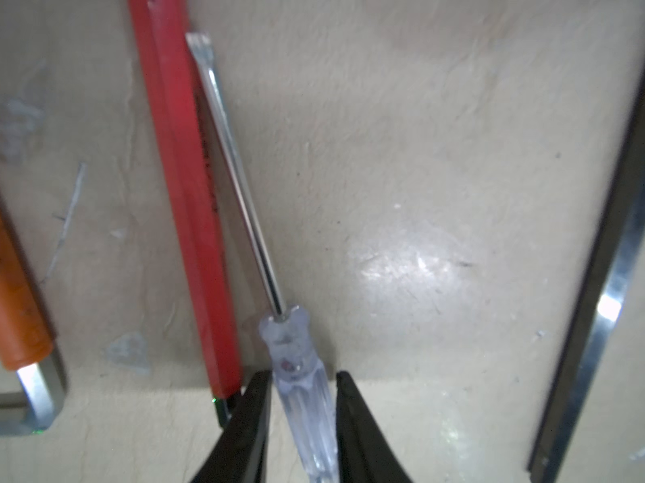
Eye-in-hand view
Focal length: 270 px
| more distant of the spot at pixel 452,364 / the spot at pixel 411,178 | spot at pixel 452,364 |
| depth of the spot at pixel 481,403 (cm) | 11.6 |
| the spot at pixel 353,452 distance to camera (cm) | 6.9 |
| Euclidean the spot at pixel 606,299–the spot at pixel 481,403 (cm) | 5.5 |
